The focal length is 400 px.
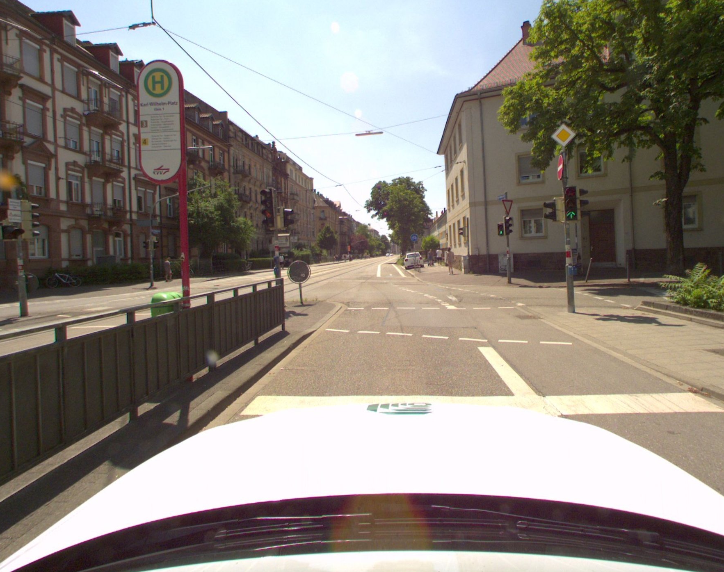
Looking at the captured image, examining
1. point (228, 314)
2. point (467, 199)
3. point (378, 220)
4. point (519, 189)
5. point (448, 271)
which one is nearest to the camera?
point (228, 314)

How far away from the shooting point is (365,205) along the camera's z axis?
6091 centimetres

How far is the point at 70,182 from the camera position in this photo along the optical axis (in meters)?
28.1

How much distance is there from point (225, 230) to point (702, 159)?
35.4m

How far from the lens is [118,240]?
32903 millimetres

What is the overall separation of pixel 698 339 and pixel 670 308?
8.25ft

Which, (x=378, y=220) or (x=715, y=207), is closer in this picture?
(x=715, y=207)

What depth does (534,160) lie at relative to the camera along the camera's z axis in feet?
50.4

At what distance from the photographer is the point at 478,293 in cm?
1398

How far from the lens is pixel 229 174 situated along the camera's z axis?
169 ft

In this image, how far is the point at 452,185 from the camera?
99.1 ft

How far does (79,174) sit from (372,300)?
2657 cm

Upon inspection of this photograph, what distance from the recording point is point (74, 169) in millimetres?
28193

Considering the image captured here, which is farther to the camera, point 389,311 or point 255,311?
point 389,311

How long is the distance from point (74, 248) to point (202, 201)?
11.5m

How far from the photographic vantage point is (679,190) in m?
14.4

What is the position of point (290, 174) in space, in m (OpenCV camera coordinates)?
(-13.80, -21.67, 78.09)

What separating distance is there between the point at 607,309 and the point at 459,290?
6.09 metres

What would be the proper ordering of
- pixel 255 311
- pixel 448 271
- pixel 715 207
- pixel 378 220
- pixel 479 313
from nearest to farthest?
1. pixel 255 311
2. pixel 479 313
3. pixel 715 207
4. pixel 448 271
5. pixel 378 220

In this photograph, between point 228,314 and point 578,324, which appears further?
point 578,324

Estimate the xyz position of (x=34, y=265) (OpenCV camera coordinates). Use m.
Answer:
(-19.31, -1.30, 25.35)

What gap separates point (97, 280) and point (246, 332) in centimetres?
2585

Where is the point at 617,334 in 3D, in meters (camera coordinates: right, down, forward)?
(4.55, 0.84, 6.80)
